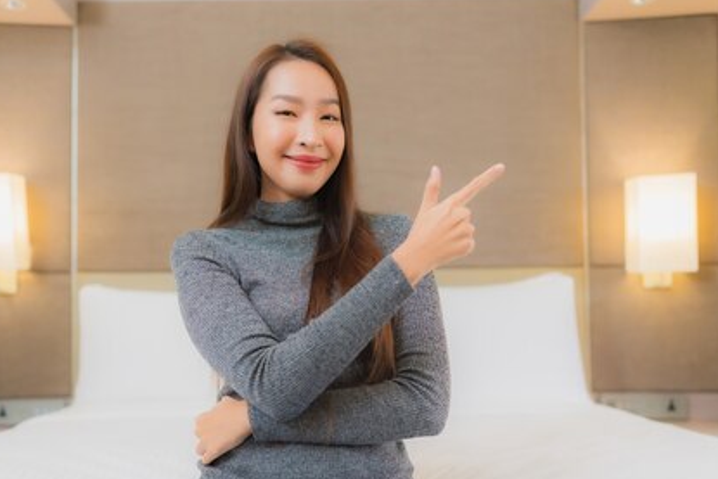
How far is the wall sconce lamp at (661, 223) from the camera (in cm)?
268.2
